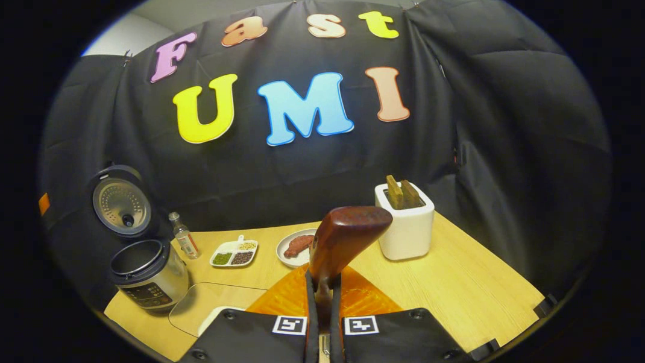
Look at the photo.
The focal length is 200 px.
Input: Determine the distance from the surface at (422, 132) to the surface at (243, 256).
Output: 39.4 in.
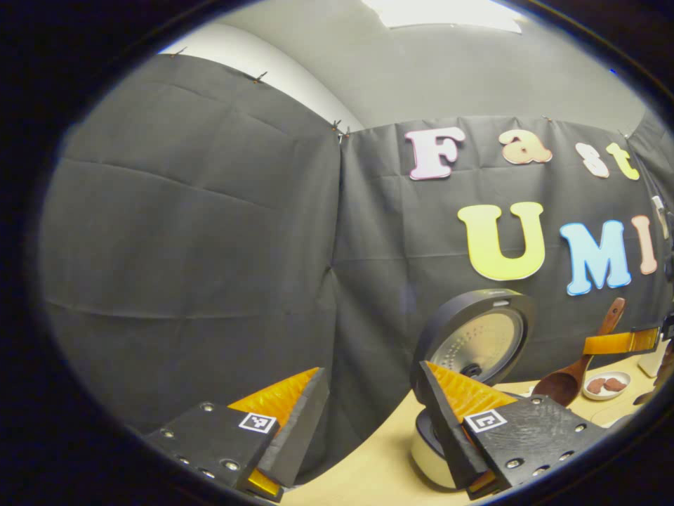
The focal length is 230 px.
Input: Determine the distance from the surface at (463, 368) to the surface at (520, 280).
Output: 21.7 in.
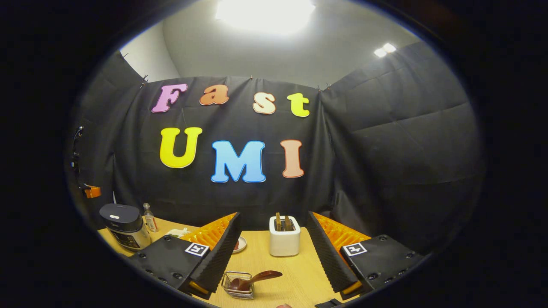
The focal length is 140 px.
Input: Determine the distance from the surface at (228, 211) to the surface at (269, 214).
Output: 11.9 in.
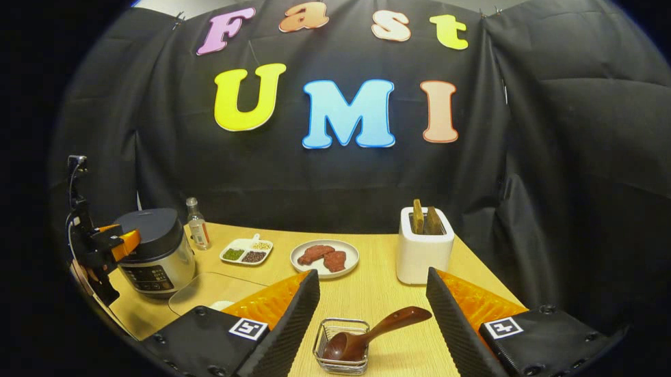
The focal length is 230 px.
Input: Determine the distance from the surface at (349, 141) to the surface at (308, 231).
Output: 19.8 in.
